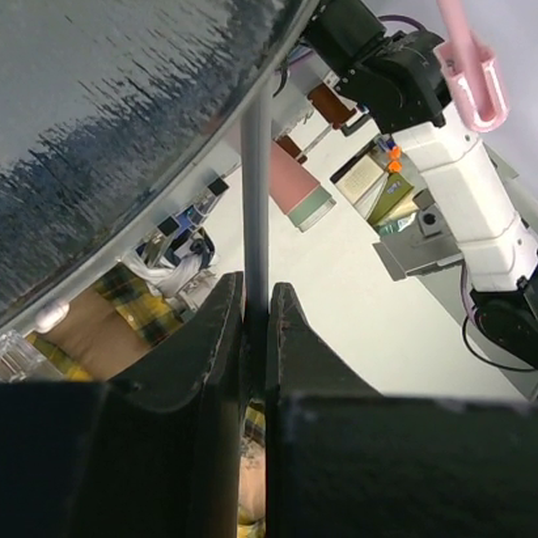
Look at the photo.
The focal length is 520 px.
Query: In this image, how far are the gripper's fingertips from the slim grey stick?
A: 1.0 cm B: 1.7 cm C: 2.9 cm
Result: C
